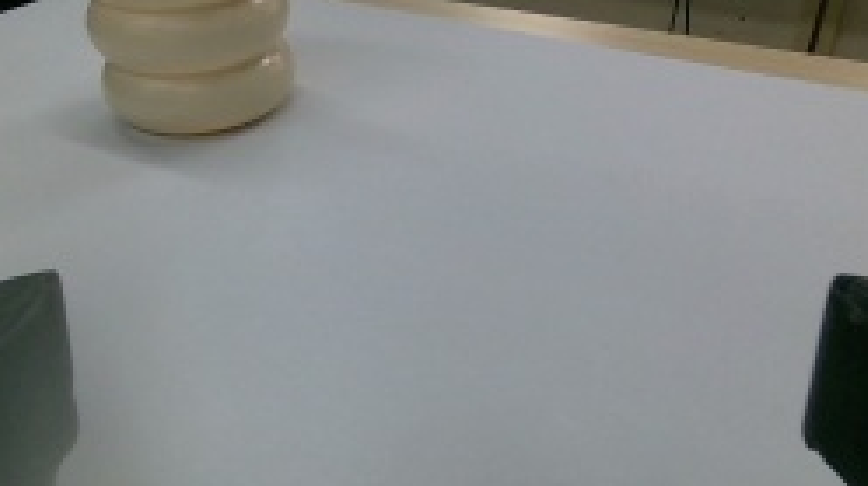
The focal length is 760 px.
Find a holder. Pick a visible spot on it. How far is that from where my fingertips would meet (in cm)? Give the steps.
Where the fingertips would meet: at (430, 291), depth ~ 11.2 cm
Holder: at (176, 12), depth ~ 35.0 cm
Ahead = object depth - fingertip depth = 35.0 - 11.2 = 23.8 cm
Right of the fingertips ~ -9.8 cm
Down from the fingertips ~ -11.5 cm
Distance = sqrt(ahead**2 + right**2 + down**2) = sqrt(23.8**2 + (-9.8)**2 + (-11.5)**2) = 28.2 cm
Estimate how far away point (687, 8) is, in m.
1.427
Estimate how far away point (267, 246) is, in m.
0.302
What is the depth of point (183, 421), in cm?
22.7
